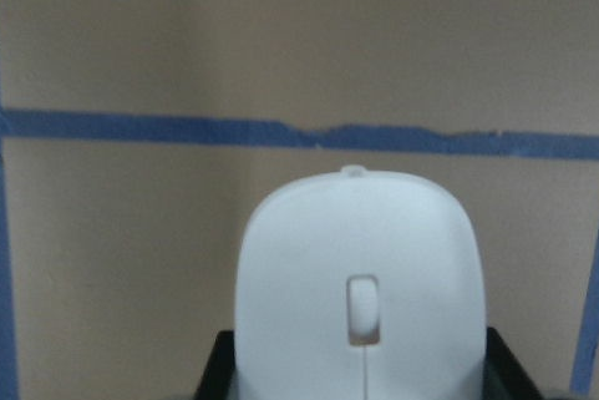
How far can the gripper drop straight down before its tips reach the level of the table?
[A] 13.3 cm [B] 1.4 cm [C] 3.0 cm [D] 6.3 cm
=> D
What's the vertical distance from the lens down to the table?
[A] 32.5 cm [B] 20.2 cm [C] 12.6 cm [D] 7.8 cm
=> B
